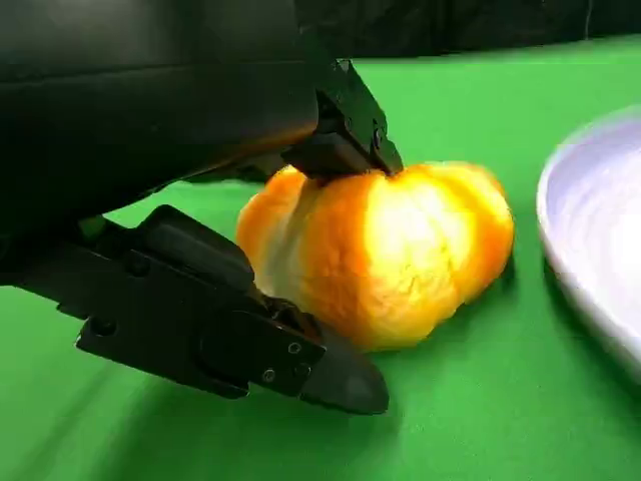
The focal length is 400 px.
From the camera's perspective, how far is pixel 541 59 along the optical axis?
14.13 inches

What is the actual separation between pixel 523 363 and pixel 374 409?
54mm

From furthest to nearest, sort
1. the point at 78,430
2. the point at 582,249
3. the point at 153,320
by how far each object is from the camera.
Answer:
the point at 582,249, the point at 78,430, the point at 153,320

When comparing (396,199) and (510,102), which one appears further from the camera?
(510,102)

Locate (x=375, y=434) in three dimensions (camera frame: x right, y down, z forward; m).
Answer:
(0.014, 0.056, 0.113)

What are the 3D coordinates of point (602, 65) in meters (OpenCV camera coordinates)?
(0.227, -0.146, 0.321)

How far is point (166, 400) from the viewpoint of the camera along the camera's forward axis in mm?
134

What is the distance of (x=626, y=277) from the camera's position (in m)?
0.14

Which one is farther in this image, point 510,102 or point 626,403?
point 510,102

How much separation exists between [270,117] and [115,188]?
32 millimetres

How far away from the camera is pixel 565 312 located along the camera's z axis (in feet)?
0.44

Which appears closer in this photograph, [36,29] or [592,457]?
[36,29]

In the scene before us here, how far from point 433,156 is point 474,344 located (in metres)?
0.14

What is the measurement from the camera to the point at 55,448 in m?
0.13

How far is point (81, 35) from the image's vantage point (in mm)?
53

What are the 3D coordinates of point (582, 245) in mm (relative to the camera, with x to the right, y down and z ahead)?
(100, 1, 152)

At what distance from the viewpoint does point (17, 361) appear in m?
0.16

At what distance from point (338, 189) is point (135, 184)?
70mm

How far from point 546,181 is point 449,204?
5.4cm

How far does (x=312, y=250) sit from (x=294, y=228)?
1.3cm

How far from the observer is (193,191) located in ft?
0.83

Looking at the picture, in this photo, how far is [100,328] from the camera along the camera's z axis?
0.08 metres

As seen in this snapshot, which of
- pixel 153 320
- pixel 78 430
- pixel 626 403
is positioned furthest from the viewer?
pixel 78 430
